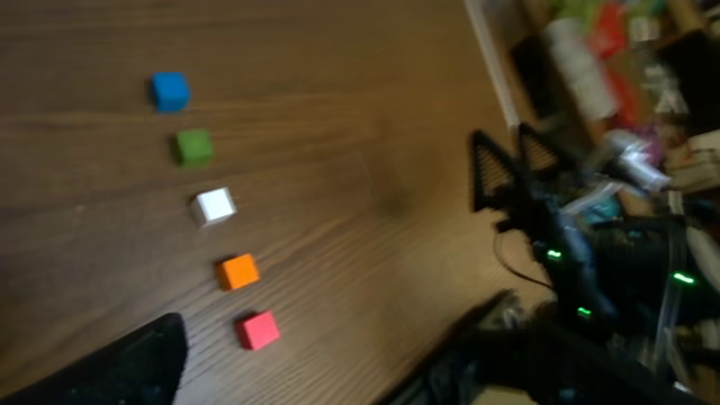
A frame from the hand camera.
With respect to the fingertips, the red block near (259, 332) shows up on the left side of the frame.
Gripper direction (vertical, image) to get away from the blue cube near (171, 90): down.
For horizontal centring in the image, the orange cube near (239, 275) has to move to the right.
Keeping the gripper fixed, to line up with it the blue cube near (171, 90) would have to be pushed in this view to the right.
